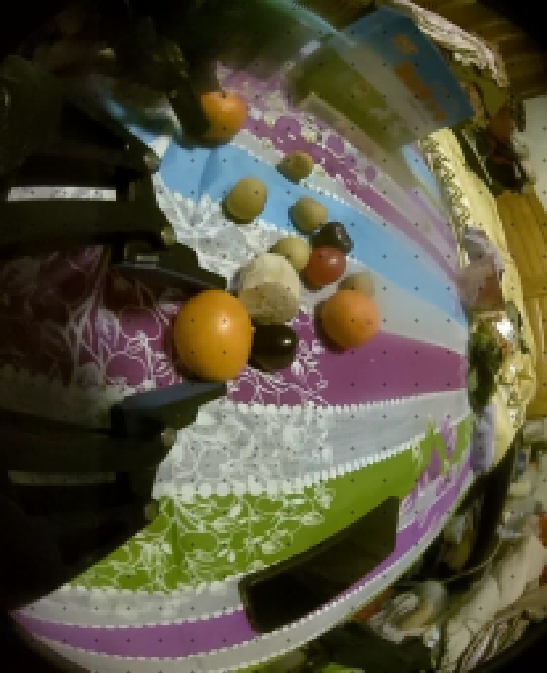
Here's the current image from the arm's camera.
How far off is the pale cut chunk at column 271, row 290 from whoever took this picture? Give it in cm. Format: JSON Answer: {"estimate_cm": 12.3}
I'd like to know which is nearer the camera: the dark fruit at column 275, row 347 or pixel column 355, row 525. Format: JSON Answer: {"estimate": "dark fruit at column 275, row 347"}
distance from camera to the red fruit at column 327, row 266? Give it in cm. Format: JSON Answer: {"estimate_cm": 16.5}
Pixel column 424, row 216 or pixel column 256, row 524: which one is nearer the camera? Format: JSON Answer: {"estimate": "pixel column 256, row 524"}
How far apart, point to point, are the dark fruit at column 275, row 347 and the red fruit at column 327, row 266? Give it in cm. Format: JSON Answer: {"estimate_cm": 7.2}
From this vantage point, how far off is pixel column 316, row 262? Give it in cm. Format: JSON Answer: {"estimate_cm": 16.5}
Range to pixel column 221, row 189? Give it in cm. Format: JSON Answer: {"estimate_cm": 14.6}
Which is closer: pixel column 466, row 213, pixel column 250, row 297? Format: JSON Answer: {"estimate": "pixel column 250, row 297"}
